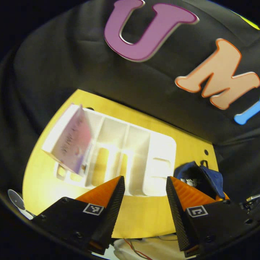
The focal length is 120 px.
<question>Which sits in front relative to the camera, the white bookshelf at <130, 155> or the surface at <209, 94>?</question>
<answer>The surface at <209, 94>, by the look of it.</answer>
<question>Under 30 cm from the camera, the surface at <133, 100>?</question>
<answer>No</answer>
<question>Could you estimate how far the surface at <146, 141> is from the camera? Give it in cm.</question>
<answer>The surface at <146, 141> sits about 41.2 cm away.</answer>
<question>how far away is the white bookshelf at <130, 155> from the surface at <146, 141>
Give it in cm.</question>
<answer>Straight line: 14.7 cm.</answer>
